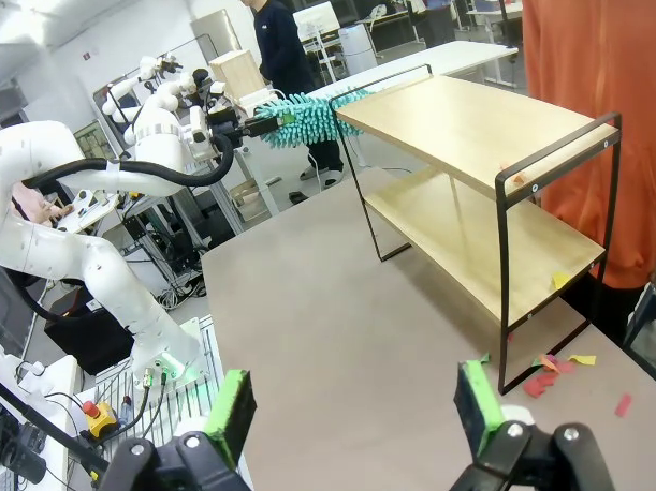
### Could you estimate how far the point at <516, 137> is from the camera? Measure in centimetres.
37.2 centimetres

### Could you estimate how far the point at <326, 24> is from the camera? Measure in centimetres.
447.9 centimetres

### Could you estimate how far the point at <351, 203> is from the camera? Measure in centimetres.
103.4 centimetres

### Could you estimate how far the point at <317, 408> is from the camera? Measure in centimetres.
59.1 centimetres

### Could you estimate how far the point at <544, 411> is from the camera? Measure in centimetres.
45.2 centimetres

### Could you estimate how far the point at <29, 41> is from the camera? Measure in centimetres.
312.3 centimetres

